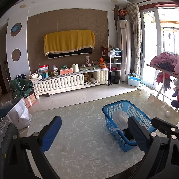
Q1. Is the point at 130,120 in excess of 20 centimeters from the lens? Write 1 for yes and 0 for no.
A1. 0

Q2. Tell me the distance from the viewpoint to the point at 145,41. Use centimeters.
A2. ~162.3 centimeters.

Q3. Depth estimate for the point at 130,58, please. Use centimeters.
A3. ~191.3 centimeters.

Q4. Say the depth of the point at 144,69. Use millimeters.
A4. ~1935 millimeters.

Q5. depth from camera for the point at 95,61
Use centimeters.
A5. ~198.5 centimeters.

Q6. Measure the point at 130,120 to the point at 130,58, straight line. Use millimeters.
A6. ~2252 millimeters.

